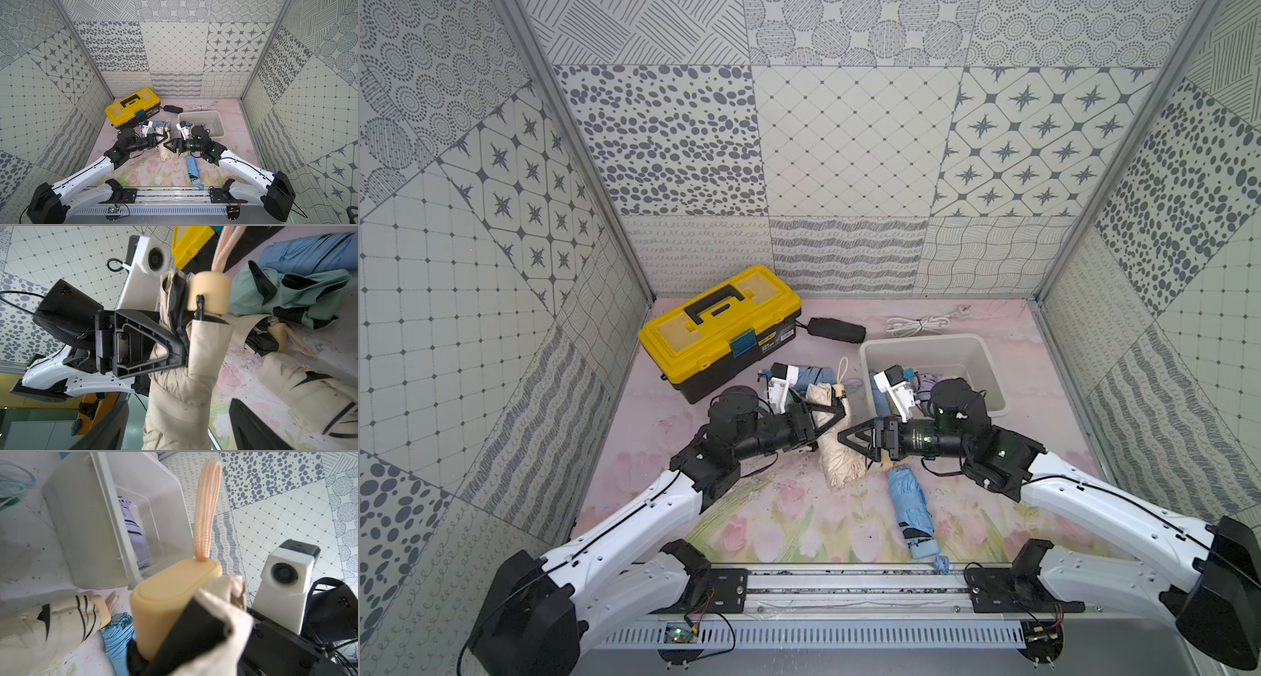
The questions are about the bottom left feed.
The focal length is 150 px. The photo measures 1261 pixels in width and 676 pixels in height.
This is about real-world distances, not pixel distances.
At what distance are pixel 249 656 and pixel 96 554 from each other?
0.738 ft

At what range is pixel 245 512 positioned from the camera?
2.147ft

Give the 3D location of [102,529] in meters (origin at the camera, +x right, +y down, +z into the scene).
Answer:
(-0.097, -0.041, 0.204)

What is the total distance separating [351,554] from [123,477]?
30.62 inches

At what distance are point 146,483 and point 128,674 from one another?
0.378m

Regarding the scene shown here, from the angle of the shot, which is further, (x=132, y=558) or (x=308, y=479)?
(x=308, y=479)

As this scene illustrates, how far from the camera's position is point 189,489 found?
74.8 centimetres

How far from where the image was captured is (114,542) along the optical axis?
0.197m

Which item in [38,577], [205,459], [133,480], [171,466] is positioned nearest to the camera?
[38,577]

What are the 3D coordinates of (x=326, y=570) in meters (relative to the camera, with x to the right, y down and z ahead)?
(0.567, 0.024, 0.559)

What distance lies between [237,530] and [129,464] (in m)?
0.526

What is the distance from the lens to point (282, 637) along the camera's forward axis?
13.7 centimetres

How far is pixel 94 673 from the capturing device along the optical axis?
0.883 ft

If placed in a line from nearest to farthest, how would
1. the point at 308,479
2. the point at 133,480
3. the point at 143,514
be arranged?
the point at 133,480 < the point at 143,514 < the point at 308,479

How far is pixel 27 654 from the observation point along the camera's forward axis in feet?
0.554

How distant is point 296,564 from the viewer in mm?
121

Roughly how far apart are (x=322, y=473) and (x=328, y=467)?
0.078 ft

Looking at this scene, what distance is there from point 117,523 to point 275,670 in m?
0.220

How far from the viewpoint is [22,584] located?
8.38 inches

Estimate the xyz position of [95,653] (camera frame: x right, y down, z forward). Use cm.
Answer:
(-14.5, 14.7, 27.8)

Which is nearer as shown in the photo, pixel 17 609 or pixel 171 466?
pixel 17 609

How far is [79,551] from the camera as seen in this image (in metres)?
0.239

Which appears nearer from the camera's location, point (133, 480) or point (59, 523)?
point (59, 523)
